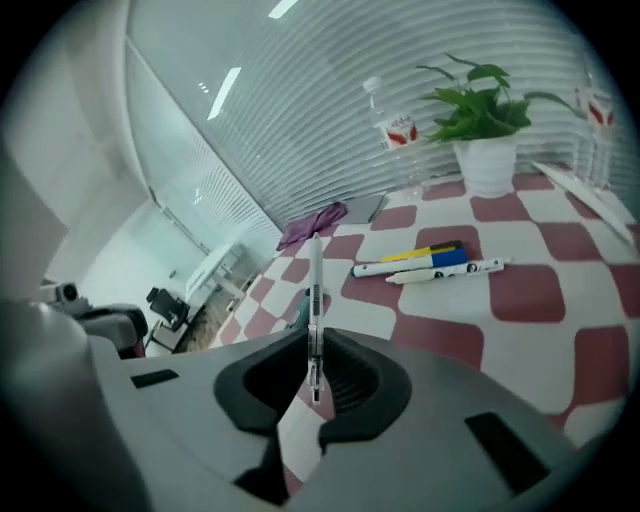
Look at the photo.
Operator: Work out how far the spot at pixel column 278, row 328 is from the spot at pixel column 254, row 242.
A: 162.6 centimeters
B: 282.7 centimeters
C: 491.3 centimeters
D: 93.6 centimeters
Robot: D
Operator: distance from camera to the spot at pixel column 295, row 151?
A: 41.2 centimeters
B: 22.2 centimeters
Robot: A
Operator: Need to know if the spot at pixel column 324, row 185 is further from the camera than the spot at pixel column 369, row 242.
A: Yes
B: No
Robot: A
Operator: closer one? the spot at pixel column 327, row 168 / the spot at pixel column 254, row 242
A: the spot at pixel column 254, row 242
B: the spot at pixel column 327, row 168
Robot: B
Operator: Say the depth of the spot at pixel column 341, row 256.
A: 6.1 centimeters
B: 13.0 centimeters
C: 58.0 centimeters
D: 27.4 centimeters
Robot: D
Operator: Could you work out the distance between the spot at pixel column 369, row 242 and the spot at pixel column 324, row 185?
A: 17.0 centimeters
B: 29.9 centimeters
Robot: B
